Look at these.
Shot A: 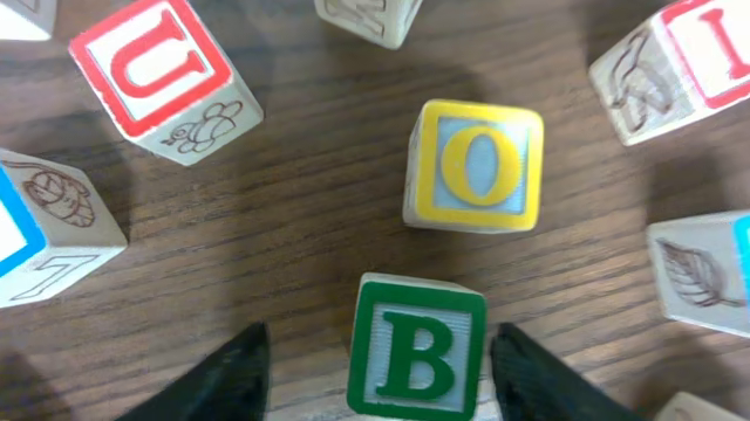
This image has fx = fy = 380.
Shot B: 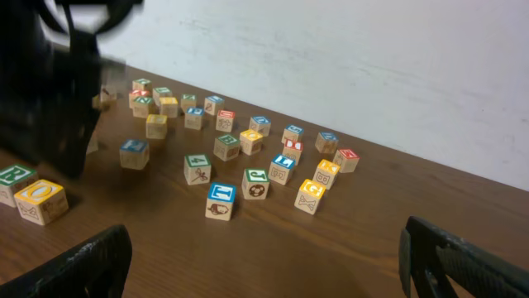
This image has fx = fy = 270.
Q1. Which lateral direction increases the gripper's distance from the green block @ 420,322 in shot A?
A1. left

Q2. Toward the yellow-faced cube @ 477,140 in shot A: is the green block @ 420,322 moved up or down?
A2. up

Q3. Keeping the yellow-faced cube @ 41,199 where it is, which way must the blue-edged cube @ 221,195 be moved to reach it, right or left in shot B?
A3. left

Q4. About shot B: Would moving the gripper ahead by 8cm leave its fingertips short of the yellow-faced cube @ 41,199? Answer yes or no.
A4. yes

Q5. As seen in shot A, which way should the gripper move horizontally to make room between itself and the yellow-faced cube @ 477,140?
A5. left

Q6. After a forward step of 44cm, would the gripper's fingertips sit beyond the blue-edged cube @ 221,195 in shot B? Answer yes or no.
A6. yes

